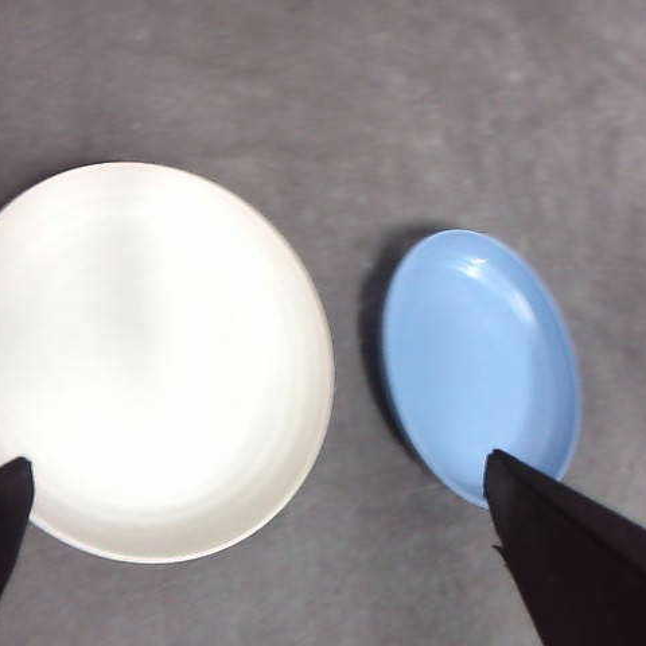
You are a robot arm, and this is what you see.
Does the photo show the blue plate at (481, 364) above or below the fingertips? Above.
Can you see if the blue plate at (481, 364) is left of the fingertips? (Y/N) N.
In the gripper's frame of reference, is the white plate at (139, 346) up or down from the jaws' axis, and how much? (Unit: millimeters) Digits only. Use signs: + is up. -56
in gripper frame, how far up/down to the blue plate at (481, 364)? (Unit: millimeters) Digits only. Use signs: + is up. -117
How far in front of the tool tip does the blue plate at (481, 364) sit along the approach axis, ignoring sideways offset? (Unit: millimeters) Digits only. 313
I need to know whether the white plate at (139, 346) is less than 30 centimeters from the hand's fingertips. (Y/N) Y.
